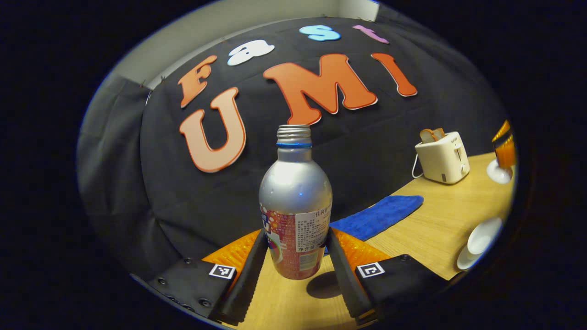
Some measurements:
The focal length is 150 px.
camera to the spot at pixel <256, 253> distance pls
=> approx. 9.2 cm
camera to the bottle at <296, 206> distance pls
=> approx. 9.1 cm
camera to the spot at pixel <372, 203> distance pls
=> approx. 47.1 cm
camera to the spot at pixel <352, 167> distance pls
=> approx. 45.2 cm
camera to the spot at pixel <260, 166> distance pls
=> approx. 42.4 cm
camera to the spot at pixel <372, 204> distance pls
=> approx. 47.2 cm
